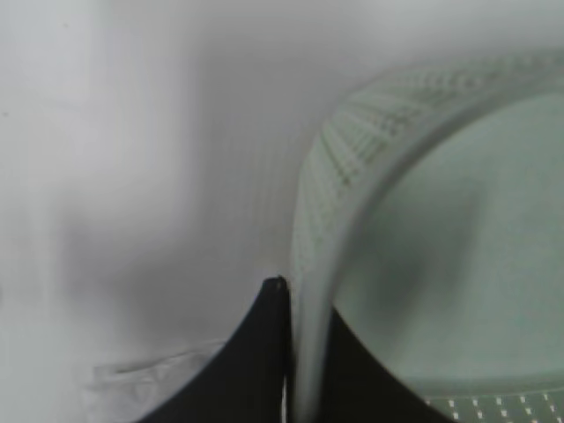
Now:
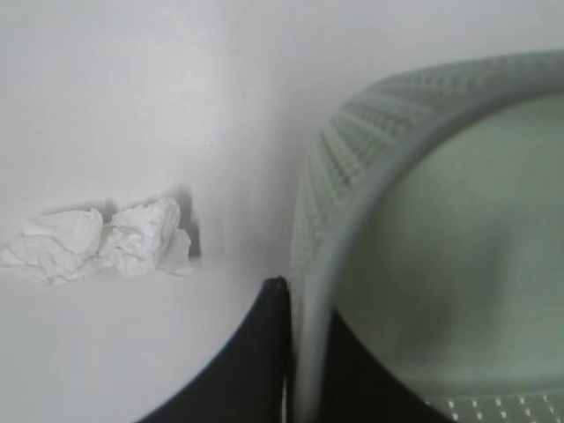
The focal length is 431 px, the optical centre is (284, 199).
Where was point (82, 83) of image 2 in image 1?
out of view
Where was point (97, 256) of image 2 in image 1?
out of view
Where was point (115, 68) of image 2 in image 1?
out of view
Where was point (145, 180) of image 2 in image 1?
out of view
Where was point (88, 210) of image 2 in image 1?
out of view
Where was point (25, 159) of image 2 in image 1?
out of view
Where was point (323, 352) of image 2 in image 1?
on the gripper
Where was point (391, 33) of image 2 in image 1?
out of view
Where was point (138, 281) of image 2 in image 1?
out of view
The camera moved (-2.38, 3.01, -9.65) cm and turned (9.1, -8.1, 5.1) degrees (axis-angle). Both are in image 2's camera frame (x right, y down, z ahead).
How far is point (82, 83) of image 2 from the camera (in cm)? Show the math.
In image 1: out of view, so can't triangulate
Depth ~ 21.4 cm
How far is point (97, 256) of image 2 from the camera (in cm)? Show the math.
In image 1: out of view, so can't triangulate
Depth ~ 22.4 cm
